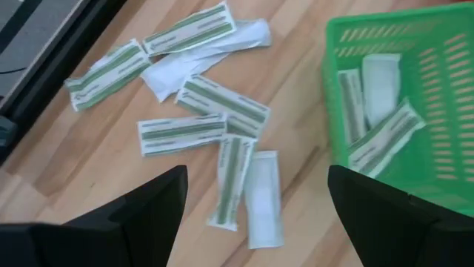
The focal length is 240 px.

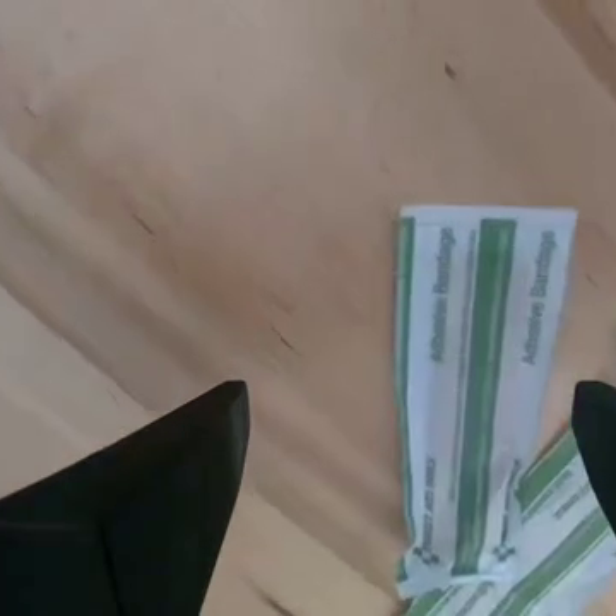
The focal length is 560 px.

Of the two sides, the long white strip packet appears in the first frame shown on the left.
